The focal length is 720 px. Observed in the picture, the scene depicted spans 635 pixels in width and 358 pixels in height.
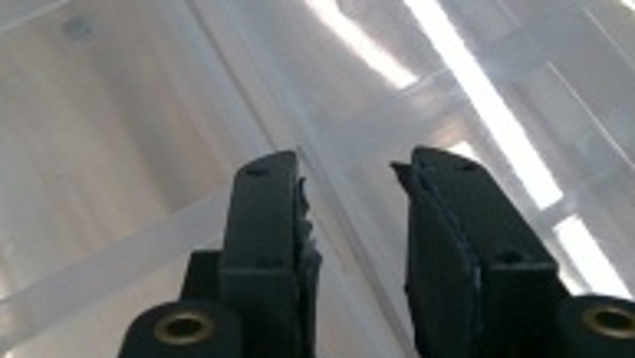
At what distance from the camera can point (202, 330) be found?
68 mm

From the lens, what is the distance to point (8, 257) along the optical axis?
29.4 centimetres

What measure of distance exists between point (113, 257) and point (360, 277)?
0.102m

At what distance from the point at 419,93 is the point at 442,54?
0.079ft

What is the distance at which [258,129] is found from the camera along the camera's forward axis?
31.8 cm

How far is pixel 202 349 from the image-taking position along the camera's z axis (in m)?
0.065

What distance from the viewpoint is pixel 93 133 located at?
0.316 meters

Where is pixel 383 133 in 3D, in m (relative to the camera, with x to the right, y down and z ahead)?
(0.029, -0.020, 0.317)

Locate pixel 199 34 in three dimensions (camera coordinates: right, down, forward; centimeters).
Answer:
(-5.6, -6.9, 33.6)

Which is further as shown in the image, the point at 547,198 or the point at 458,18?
the point at 458,18

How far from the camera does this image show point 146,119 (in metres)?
0.318

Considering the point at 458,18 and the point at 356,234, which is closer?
the point at 356,234

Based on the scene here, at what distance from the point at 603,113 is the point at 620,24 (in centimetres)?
4.9

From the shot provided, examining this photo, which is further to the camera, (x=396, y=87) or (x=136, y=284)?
(x=396, y=87)

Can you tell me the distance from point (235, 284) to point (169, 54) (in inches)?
10.76

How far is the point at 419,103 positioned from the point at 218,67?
0.093 metres

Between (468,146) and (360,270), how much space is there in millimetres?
75

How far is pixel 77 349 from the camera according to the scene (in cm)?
28.0

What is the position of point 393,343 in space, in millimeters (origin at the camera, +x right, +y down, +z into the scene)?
(29, 64, 283)

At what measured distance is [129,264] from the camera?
0.294 meters

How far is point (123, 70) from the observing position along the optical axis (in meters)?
0.328
